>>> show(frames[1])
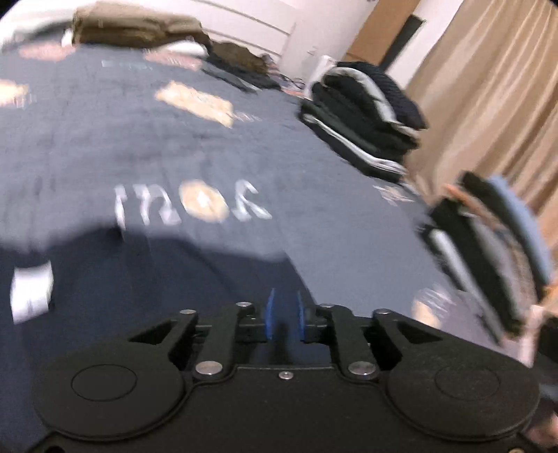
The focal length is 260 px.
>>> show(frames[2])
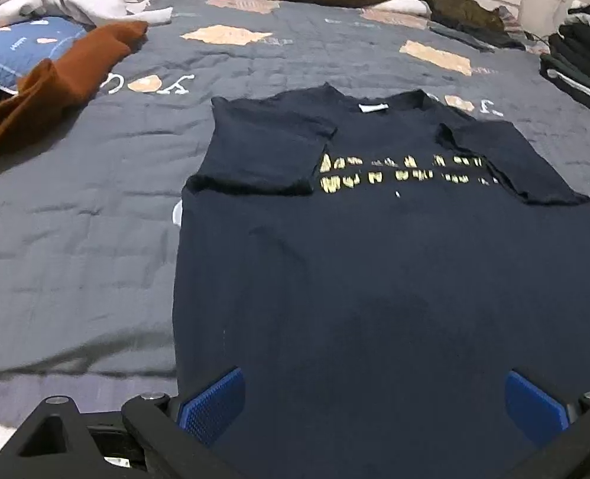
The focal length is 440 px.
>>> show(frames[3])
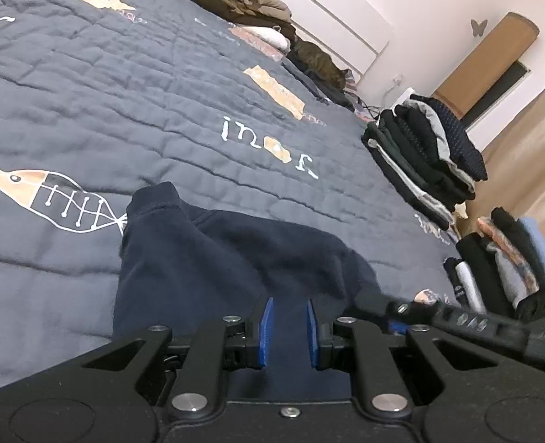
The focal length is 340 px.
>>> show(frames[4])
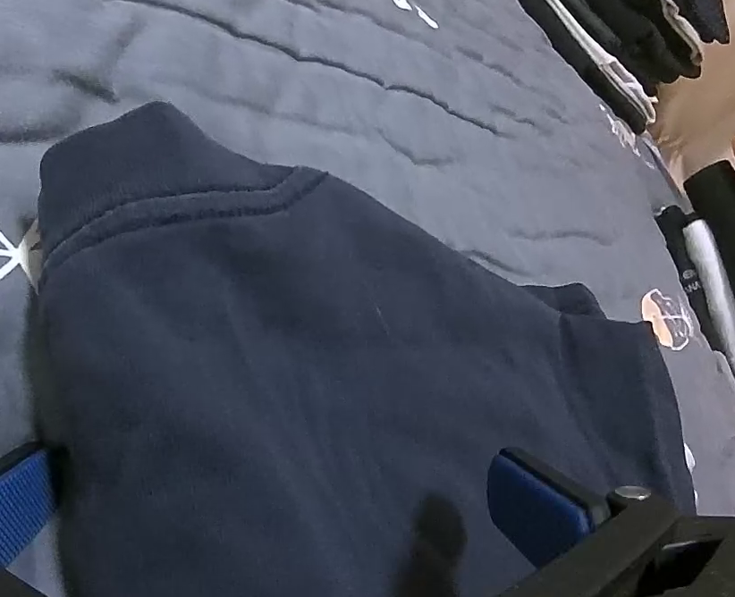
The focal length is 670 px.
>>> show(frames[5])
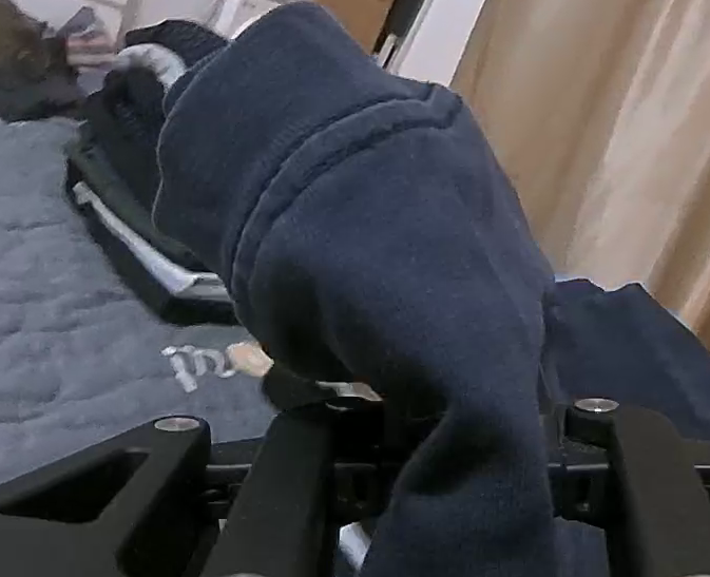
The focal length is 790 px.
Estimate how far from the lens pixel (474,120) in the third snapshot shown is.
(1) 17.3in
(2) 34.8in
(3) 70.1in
(3)
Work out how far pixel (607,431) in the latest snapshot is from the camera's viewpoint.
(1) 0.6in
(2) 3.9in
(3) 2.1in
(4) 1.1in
(2)
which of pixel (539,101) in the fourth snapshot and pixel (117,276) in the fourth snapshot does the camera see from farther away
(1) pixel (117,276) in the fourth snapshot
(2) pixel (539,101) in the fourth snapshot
(2)
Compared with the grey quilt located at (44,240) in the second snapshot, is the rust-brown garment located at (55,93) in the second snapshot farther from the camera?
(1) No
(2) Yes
(2)
